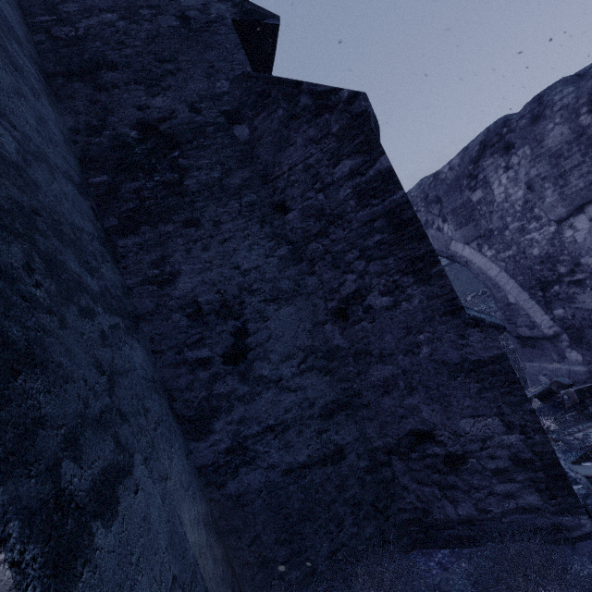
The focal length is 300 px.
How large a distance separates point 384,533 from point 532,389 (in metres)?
3.62

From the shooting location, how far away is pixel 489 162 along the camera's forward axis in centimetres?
475

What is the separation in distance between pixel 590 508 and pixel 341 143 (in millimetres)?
4522

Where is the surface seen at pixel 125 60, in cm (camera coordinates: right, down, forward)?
(-214, -295, 371)

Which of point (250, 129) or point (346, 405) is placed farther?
point (250, 129)

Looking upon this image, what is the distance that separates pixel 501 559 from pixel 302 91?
16.7 ft

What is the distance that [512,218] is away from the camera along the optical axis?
467 cm

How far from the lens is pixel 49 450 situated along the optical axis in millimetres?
1164

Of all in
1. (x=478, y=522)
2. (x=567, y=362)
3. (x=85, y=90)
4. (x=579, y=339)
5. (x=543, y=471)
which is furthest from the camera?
(x=567, y=362)

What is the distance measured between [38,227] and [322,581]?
407 cm

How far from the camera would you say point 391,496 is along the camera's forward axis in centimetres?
349

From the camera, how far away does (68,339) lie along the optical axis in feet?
5.36

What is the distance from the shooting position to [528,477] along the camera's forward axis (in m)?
2.92

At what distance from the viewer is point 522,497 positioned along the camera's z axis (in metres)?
2.96

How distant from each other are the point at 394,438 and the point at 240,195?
346 cm

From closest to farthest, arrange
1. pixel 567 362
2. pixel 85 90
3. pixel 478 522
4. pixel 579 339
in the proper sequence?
pixel 478 522, pixel 85 90, pixel 579 339, pixel 567 362

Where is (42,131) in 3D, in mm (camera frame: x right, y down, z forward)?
(-2176, -1407, 2537)

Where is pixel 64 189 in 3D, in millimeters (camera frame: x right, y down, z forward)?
(-1971, -909, 2518)

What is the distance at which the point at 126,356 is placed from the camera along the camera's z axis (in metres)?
2.40

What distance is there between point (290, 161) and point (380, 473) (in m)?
3.90

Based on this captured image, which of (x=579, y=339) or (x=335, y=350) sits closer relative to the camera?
(x=335, y=350)

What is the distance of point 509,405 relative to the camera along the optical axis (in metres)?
2.94
